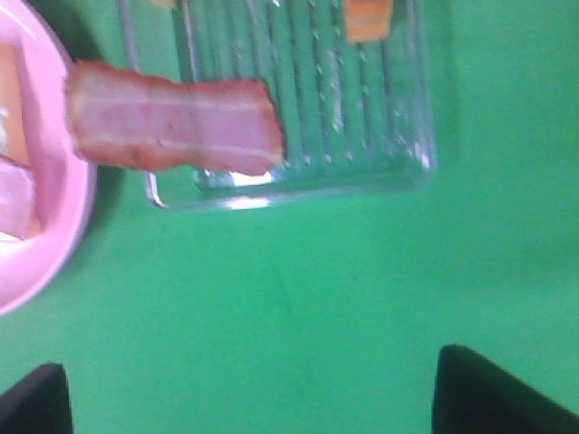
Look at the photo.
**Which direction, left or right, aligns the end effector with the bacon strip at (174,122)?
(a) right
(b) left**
b

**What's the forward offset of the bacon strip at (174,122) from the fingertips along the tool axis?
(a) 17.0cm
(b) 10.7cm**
a

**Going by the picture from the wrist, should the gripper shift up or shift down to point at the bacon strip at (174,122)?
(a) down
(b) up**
b

